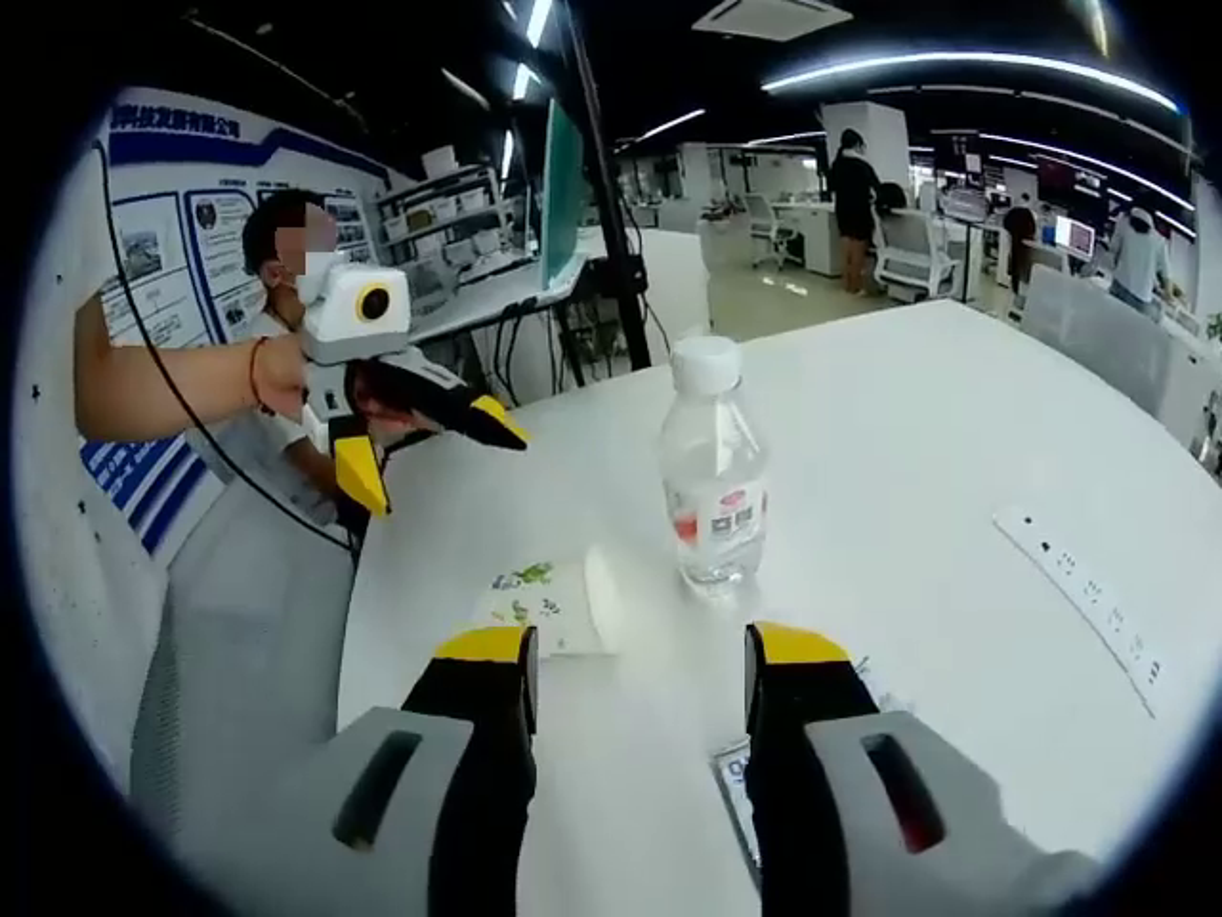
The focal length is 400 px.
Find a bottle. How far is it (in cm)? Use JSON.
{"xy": [715, 457], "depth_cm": 18.8}
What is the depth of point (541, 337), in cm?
171.6
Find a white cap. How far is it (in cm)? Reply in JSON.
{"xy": [707, 363], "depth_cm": 17.1}
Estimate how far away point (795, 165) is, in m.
3.998
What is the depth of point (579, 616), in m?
0.207
